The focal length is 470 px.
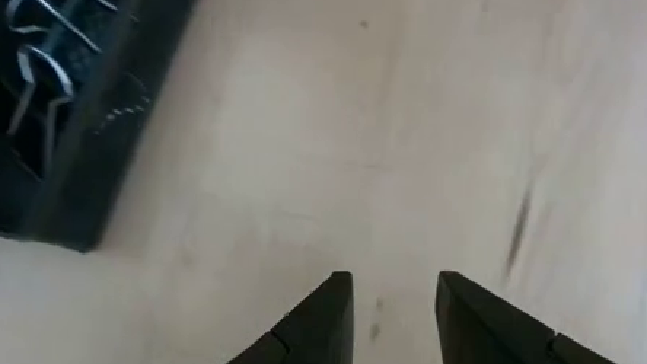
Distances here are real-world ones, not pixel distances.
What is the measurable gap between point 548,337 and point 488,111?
9.8cm

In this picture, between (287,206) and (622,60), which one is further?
(622,60)

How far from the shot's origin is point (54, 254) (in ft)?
0.436

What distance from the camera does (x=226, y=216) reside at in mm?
139

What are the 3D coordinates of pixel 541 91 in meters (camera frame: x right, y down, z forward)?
(0.073, -0.030, 0.156)

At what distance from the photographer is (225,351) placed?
13.0cm

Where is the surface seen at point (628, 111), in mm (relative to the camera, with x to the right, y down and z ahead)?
(104, -24, 157)

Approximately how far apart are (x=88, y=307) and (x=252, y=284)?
0.045 meters

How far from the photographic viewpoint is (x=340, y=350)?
7.6 cm

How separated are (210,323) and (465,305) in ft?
0.255

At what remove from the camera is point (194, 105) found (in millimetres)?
146

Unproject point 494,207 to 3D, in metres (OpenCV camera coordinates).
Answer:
(0.054, 0.008, 0.146)

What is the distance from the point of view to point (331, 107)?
0.149m

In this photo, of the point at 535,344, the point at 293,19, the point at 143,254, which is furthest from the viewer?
the point at 293,19

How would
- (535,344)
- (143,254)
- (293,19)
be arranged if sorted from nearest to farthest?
(535,344)
(143,254)
(293,19)

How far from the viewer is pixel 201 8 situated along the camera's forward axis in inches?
6.07

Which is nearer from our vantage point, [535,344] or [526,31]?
[535,344]

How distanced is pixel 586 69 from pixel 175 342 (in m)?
0.158

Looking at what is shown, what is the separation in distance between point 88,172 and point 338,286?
0.076 meters

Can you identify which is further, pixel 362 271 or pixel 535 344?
pixel 362 271

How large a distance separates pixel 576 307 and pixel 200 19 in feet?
0.486

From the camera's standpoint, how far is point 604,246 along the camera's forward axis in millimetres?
145

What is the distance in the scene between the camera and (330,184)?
144 millimetres
